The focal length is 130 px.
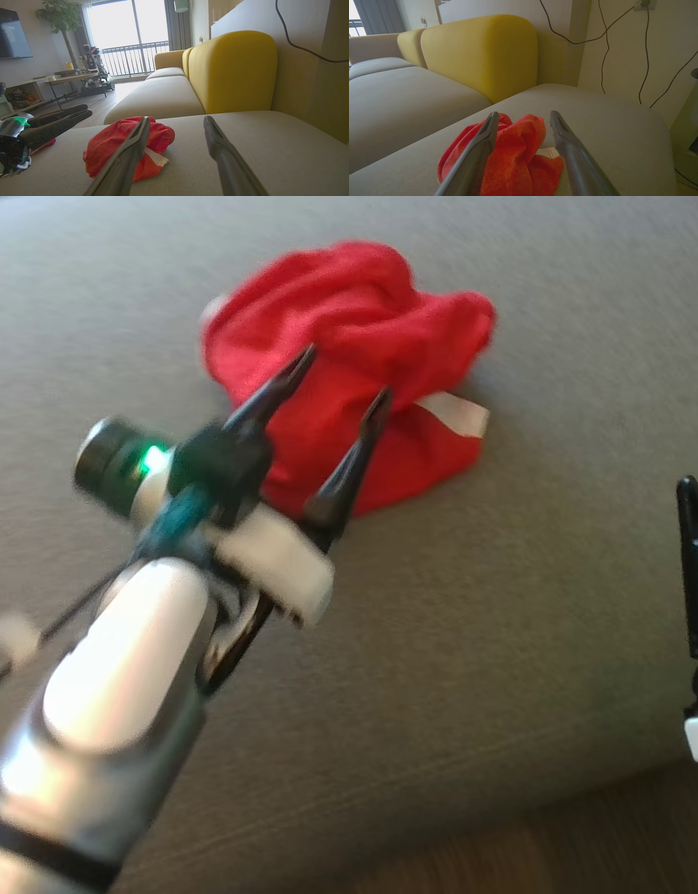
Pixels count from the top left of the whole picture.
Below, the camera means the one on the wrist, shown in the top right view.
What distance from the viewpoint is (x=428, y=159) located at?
257 mm

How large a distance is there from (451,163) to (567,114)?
0.31 m

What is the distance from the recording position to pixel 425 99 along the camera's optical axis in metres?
0.55

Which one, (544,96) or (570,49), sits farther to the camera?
(570,49)

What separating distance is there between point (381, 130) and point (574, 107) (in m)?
0.60

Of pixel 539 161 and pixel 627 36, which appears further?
pixel 627 36

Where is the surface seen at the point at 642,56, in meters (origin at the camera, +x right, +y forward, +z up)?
(0.592, 0.640, 0.182)

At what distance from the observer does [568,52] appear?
0.65 metres

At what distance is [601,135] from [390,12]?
11.301ft

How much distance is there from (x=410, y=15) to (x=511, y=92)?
90.92 inches

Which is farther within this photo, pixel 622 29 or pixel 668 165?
pixel 622 29

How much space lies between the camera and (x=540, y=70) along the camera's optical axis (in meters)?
0.77

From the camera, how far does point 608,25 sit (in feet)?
2.31

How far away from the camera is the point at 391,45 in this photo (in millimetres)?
1729

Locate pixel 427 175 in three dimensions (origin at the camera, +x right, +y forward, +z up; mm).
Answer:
(-164, 225, -142)

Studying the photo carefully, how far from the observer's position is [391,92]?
2.060ft

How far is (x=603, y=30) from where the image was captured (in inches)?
28.46
